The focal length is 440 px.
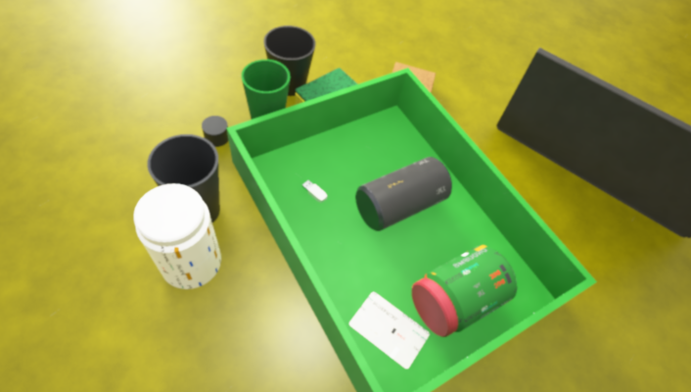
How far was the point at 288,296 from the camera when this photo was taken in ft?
1.780

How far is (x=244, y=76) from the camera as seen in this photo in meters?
0.598

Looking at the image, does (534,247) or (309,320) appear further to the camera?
(534,247)

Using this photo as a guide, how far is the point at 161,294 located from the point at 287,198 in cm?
20.5

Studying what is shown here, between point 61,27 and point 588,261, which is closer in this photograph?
point 588,261

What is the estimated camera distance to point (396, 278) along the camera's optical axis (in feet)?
1.870

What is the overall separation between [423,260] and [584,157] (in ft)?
0.975

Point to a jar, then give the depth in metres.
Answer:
(464, 290), 0.490 metres

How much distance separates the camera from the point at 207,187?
50.3cm

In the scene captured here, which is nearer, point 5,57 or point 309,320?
point 309,320

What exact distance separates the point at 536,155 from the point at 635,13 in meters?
0.546

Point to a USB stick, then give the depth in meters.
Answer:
[315,191], 0.616 meters

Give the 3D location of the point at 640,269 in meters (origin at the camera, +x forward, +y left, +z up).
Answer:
(0.627, -0.421, -0.104)

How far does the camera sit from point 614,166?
629mm

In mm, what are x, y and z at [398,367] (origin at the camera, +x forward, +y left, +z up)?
(510, -62, -201)

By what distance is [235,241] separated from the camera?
1.884 ft

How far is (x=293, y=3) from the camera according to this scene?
0.863 m

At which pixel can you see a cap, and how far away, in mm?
(215, 130), 634 mm

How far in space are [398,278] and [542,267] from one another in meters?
0.192

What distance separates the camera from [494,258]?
51.8 cm
